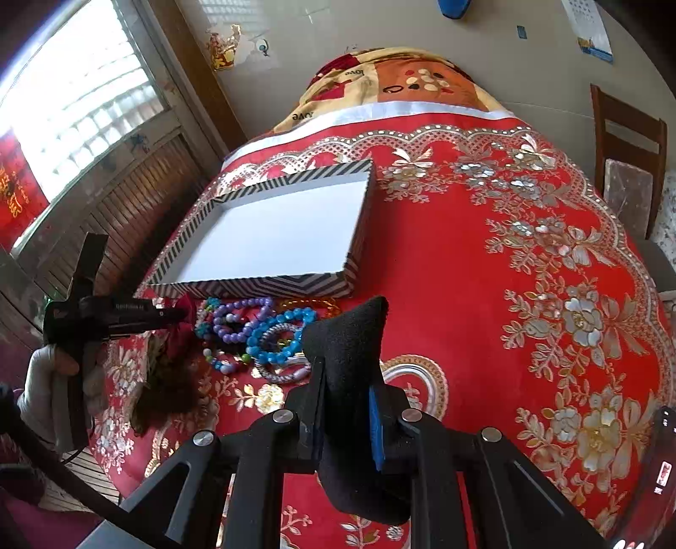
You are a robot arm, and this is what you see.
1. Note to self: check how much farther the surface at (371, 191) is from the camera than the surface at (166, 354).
Close to 2.4 inches.
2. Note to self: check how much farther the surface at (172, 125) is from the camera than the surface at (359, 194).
Close to 7.9 inches.
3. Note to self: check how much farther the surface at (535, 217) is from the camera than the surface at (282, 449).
Close to 6.7 inches.
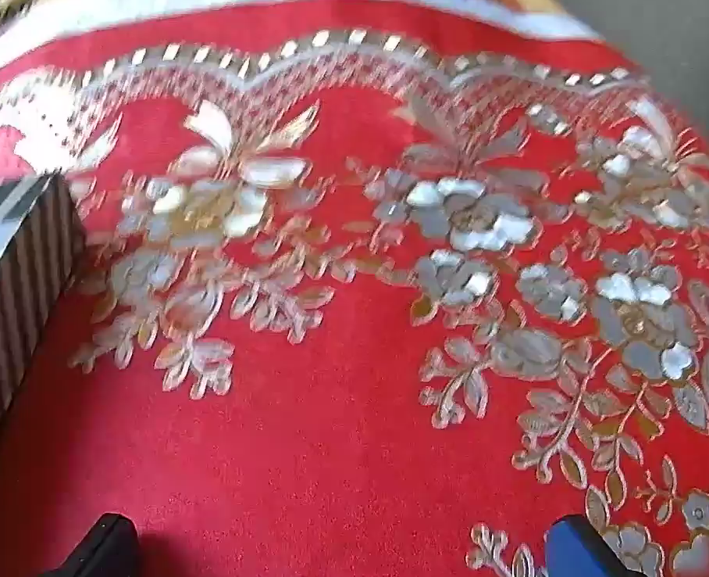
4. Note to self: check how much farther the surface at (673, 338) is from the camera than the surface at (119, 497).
Close to 1.7 inches.
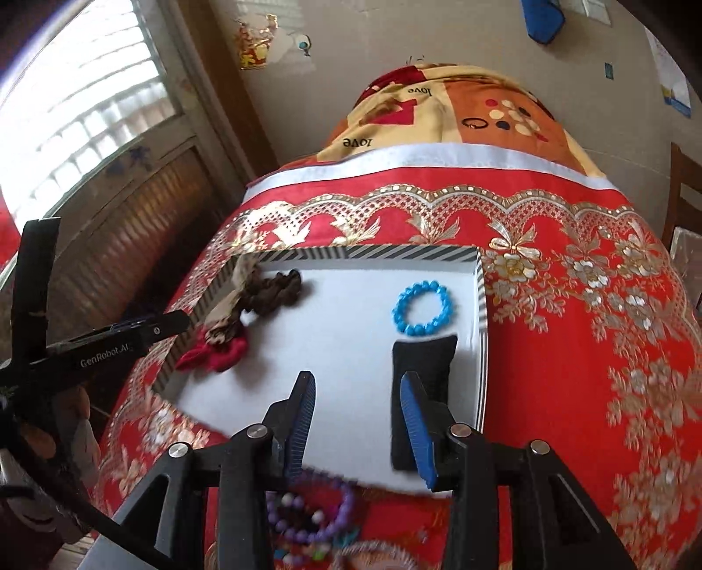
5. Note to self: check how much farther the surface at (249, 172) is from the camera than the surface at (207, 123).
Close to 6.7 inches.
